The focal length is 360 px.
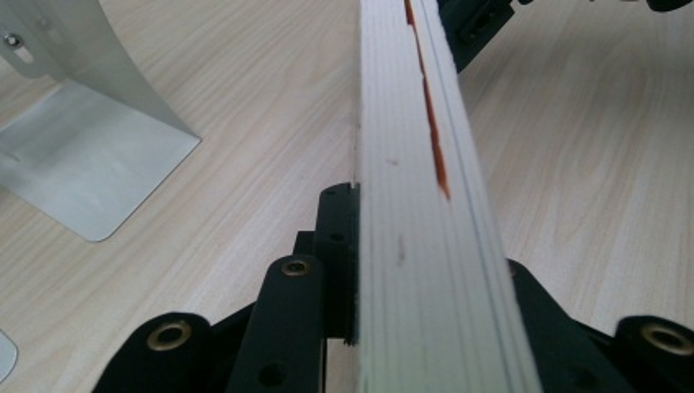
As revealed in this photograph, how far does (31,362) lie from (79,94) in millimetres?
186

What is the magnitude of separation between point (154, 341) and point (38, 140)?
0.834ft

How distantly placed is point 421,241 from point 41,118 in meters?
0.30

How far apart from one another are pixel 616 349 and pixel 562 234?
0.13m

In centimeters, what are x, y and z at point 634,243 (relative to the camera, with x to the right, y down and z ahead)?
(14.3, 2.3, 17.5)

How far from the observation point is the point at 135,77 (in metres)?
0.21

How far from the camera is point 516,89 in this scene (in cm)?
23.7

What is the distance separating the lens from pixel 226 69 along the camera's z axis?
264 millimetres

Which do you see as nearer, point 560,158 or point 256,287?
point 256,287

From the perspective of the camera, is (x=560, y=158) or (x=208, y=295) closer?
(x=208, y=295)

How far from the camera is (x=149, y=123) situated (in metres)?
0.24

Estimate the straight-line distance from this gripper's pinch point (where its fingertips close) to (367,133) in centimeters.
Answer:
4.2

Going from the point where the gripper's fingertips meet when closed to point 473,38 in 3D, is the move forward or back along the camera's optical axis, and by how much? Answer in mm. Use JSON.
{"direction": "forward", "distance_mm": 35}

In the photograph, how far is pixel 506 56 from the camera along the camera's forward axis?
0.837ft

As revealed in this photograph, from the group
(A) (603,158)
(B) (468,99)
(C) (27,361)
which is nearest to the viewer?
(C) (27,361)

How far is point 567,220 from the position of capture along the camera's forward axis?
18.4cm

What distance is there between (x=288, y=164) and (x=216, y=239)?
0.06 metres

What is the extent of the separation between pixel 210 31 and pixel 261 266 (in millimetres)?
215

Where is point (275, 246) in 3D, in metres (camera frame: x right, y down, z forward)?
(-0.037, 0.026, 0.185)

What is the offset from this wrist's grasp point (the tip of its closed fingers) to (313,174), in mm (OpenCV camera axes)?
(-29, -21, 94)

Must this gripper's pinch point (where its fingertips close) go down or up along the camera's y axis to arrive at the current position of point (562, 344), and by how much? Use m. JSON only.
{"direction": "down", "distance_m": 0.017}

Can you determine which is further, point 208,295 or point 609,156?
point 609,156

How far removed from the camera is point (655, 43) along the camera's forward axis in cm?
25.5

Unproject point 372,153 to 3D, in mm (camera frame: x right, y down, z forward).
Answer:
(5, -9, 74)

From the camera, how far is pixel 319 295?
69mm

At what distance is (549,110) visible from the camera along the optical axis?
0.738 feet

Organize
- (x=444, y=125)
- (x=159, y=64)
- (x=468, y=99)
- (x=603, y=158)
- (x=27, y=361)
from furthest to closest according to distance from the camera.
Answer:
(x=159, y=64), (x=468, y=99), (x=603, y=158), (x=27, y=361), (x=444, y=125)
